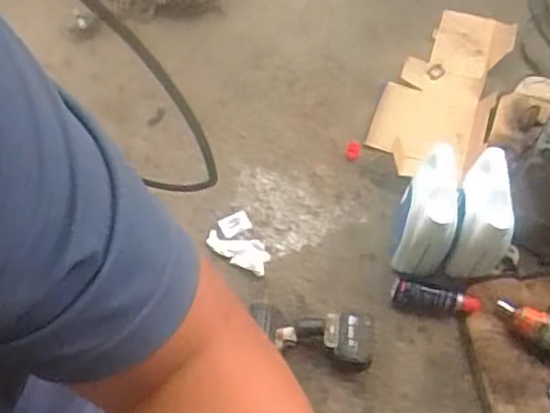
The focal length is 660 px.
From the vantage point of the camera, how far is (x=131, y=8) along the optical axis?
6.879ft

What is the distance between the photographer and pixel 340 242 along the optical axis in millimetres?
1582

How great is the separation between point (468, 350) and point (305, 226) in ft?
1.52

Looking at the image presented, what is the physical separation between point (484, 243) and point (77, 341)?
3.960 ft

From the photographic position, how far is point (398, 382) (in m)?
1.44

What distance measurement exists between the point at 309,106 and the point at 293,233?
0.35 m

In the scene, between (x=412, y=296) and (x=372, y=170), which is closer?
(x=412, y=296)

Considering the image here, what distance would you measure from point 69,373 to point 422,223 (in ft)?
3.80

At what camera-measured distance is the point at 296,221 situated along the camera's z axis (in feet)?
5.28

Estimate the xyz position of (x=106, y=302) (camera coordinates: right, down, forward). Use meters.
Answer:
(-0.065, 0.037, 0.252)

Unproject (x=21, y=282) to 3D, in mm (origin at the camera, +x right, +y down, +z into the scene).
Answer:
(-90, 27, 232)

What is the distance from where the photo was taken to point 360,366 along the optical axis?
1.40 metres

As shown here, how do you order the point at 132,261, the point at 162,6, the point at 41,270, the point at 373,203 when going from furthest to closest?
the point at 162,6, the point at 373,203, the point at 132,261, the point at 41,270

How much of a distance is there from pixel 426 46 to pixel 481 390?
0.88 m

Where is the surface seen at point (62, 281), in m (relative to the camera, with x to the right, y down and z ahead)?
(-0.078, 0.028, 0.241)

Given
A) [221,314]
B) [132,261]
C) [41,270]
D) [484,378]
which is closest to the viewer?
[41,270]

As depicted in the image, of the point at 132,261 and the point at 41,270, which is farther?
the point at 132,261

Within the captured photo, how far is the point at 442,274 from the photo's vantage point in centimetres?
145.1

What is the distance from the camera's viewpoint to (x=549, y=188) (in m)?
1.47

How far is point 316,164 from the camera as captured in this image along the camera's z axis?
1673 mm

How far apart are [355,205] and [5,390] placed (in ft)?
4.41

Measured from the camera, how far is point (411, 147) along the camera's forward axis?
1.64m

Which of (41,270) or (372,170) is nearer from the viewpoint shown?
(41,270)
